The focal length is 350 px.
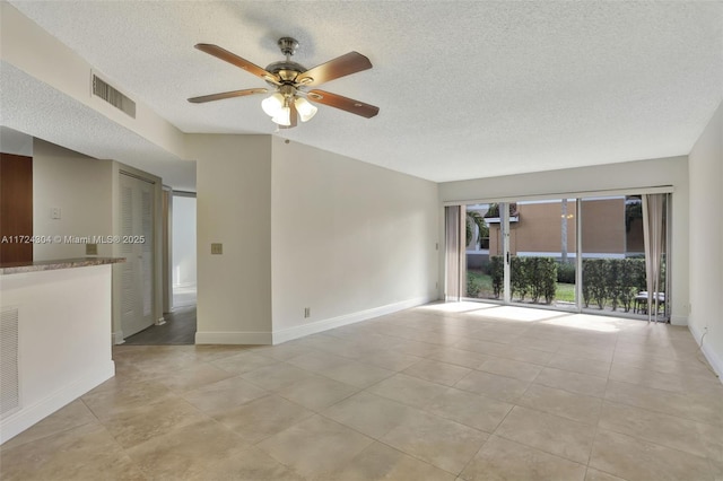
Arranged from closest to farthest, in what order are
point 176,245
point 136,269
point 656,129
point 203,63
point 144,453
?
1. point 144,453
2. point 203,63
3. point 656,129
4. point 136,269
5. point 176,245

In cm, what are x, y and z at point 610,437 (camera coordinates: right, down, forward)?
(161, 128, 225)

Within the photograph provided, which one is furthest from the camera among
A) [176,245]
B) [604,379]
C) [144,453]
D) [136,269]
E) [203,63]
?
[176,245]

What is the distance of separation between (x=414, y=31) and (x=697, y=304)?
519cm

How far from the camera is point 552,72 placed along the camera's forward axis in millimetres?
2676

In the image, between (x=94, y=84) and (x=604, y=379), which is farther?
(x=604, y=379)

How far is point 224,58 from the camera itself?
1.88m

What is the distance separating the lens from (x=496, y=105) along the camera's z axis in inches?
131

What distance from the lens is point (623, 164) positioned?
563 centimetres

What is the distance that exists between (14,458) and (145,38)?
2.67 metres

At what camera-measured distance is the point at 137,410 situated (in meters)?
2.63

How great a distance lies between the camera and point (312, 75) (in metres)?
2.15

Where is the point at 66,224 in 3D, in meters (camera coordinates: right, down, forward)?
(-3.57, -0.20, 4.20)

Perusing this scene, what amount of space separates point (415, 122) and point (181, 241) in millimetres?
8402

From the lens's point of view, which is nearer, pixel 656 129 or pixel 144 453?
pixel 144 453

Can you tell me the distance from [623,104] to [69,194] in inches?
240

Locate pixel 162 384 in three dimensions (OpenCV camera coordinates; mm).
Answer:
(-1776, 1283, 3098)

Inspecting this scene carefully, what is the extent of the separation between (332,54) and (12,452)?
3222mm

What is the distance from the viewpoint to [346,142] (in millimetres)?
4598

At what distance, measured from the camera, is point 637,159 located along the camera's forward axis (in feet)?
17.9

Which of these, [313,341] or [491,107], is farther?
[313,341]

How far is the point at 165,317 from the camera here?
19.0 ft

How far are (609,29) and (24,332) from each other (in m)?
4.34
